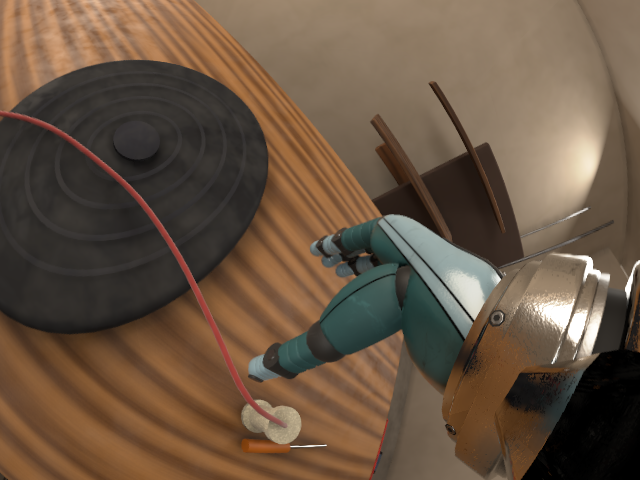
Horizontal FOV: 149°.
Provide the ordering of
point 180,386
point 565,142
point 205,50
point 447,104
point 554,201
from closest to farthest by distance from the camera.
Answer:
point 180,386 < point 205,50 < point 447,104 < point 565,142 < point 554,201

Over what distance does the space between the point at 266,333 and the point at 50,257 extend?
0.26 m

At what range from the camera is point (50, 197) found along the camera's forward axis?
124 mm

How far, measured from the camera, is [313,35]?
115.7 cm

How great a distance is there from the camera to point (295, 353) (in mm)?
94

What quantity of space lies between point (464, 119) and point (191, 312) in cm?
163.2

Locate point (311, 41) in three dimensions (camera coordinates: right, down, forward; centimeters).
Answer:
(-5.4, -126.0, 118.7)

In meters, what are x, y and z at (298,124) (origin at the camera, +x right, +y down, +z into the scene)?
(-0.052, -0.277, 0.538)

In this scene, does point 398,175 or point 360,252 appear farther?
point 398,175

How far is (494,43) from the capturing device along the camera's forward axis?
0.81 meters

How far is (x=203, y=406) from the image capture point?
0.20 metres

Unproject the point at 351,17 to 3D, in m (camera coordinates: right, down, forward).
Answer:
(0.188, -1.331, 1.019)

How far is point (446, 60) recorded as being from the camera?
101.1 centimetres

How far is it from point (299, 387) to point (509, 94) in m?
1.73

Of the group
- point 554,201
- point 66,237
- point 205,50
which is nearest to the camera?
point 66,237

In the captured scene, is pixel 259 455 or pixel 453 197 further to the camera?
pixel 453 197

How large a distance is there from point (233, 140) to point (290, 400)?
37.9 centimetres

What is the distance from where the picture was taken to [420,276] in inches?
2.74

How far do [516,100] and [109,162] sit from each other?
1.80 meters

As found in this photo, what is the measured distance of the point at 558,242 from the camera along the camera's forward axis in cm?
133.7

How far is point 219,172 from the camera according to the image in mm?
292

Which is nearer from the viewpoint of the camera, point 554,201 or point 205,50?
point 205,50

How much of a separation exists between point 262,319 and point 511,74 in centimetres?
172.8
